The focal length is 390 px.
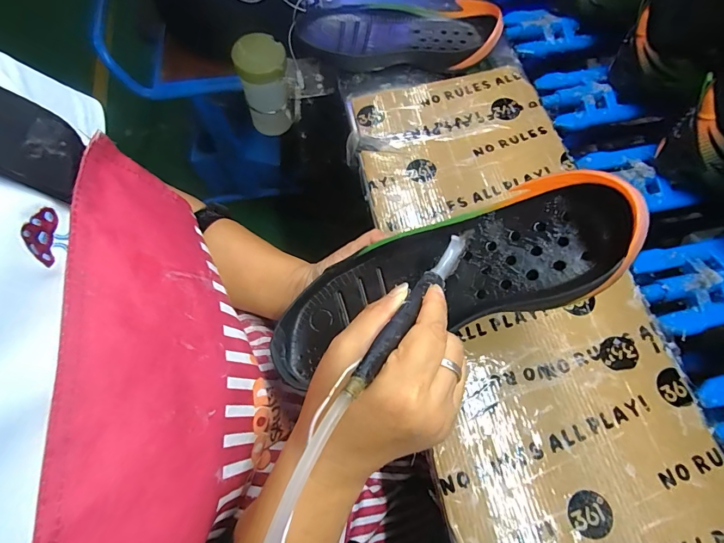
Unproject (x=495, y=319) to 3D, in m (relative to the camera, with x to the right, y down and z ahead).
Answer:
(0.129, 0.046, 0.379)

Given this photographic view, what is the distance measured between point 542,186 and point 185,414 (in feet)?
0.859

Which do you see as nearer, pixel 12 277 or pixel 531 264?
pixel 12 277

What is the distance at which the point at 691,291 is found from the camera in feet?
1.360

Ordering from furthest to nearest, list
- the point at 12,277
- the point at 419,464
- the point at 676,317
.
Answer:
the point at 419,464 > the point at 676,317 > the point at 12,277

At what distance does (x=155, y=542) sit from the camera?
0.179m

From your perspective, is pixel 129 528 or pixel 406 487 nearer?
pixel 129 528

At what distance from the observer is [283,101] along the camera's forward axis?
0.604 m

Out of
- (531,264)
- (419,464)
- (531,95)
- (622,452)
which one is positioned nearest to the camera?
(531,264)

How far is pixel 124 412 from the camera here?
7.16 inches

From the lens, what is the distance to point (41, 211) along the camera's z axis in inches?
7.39

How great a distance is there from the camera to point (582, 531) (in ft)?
1.015

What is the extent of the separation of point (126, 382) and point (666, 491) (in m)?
0.402

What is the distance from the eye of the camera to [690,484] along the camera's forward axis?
317 mm

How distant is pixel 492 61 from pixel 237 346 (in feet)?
1.642

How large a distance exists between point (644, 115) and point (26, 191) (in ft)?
2.187

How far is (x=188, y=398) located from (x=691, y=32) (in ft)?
2.184

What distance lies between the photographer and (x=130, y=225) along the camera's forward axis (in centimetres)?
21.9

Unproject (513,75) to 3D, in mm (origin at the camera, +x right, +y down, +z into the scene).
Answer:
(195, -251, 501)

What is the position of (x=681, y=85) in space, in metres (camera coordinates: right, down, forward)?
(0.394, -0.230, 0.482)

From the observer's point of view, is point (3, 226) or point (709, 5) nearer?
point (3, 226)

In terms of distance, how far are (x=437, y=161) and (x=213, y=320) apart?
32.3 cm

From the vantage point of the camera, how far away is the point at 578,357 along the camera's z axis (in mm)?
362
